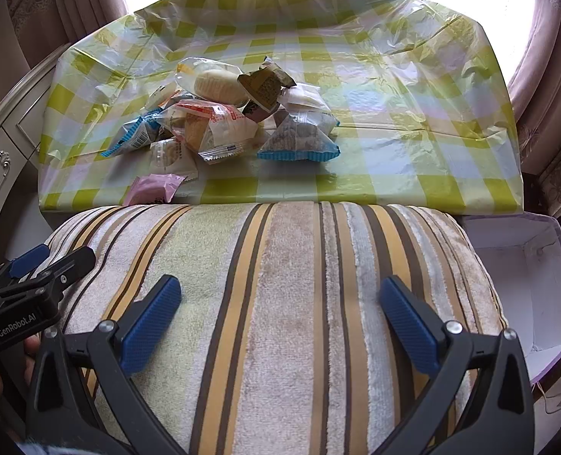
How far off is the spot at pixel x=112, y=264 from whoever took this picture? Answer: About 127 mm
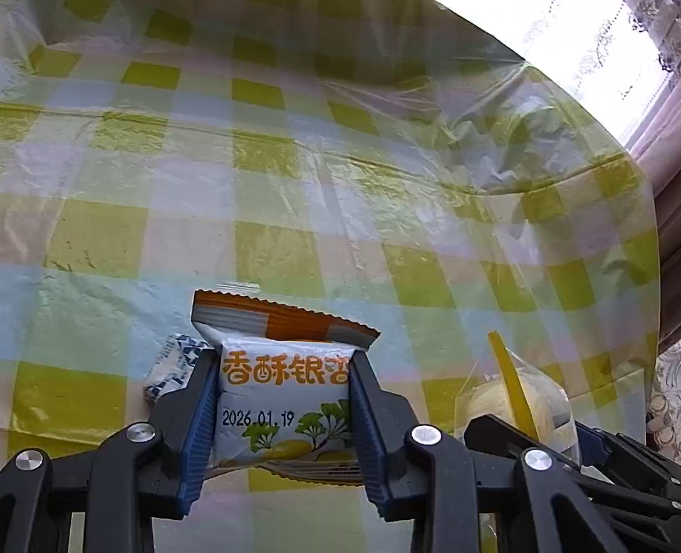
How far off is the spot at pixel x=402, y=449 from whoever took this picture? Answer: About 77 mm
